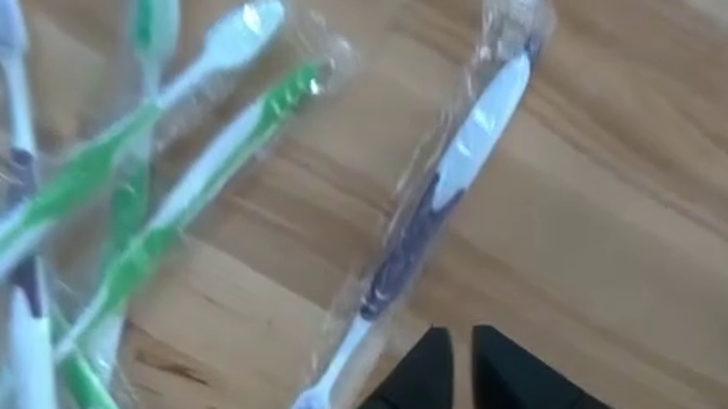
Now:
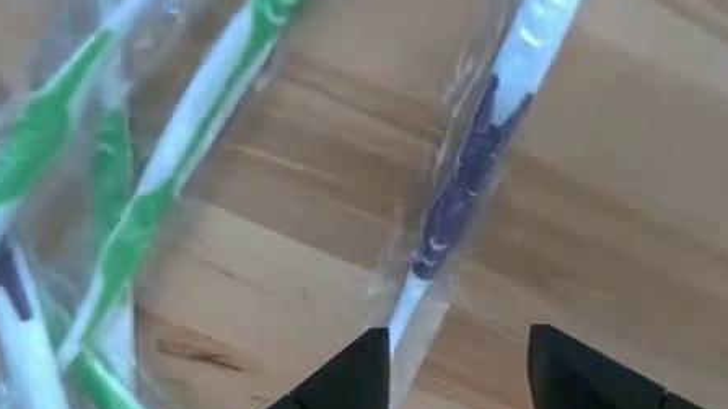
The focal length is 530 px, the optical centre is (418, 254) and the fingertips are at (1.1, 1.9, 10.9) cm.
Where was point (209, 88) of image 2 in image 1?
[221, 154]
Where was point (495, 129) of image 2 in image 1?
[434, 212]
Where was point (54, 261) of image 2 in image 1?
[66, 274]
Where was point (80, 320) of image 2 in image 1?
[80, 323]
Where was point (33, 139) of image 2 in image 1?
[79, 176]
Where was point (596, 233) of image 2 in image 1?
[504, 300]
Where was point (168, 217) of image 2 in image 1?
[171, 248]
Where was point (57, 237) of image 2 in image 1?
[72, 255]
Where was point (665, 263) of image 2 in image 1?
[556, 328]
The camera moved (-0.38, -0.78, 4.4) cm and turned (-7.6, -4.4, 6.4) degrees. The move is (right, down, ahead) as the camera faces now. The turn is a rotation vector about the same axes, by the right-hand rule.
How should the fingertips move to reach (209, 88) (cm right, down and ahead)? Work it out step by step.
In image 1: (221, 154)
Lens distortion: small
Corrected for the turn = (221, 154) rotated by (7.6, 4.4, -6.4) degrees = (247, 104)
Shift in x = 247 − 209 = 38 px
Pixels from centre = 247 − 418 = -171 px
Depth = (focal length × move right − pixels from centre × move ahead) / shift = (530 × (-0.38) − (-171) × 4.4) / 38 = (-201.4 − (-752.4)) / 38 = 551 / 38 = 14.5 cm
Right of the camera = (x − centre x) × depth / focal length = (209 − 418) × 14.5 / 530 = -5.7 cm
Down from the camera = (y − centre y) × depth / focal length = (88 − 254) × 14.5 / 530 = -4.5 cm
From the fingertips = (right, down, depth) − fingertips = (-5.7, -4.5, 14.5) − (1.1, 1.9, 10.9) = (-6.8, -6.4, 3.6) cm
Between the fingers? no
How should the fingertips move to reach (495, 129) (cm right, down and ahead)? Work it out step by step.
In image 1: (434, 212)
Lens distortion: small
Corrected for the turn = (434, 212) rotated by (7.6, 4.4, -6.4) degrees = (467, 136)
Shift in x = 467 − 495 = -28 px
Pixels from centre = 467 − 418 = 49 px
Depth = (focal length × move right − pixels from centre × move ahead) / shift = (530 × (-0.38) − 49 × 4.4) / (-28) = (-201.4 − 215.6) / (-28) = -417 / (-28) = 14.9 cm
Right of the camera = (x − centre x) × depth / focal length = (495 − 418) × 14.9 / 530 = 2.2 cm
Down from the camera = (y − centre y) × depth / focal length = (129 − 254) × 14.9 / 530 = -3.5 cm
From the fingertips = (right, down, depth) − fingertips = (2.2, -3.5, 14.9) − (1.1, 1.9, 10.9) = (1.1, -5.4, 4.0) cm
Between the fingers? no
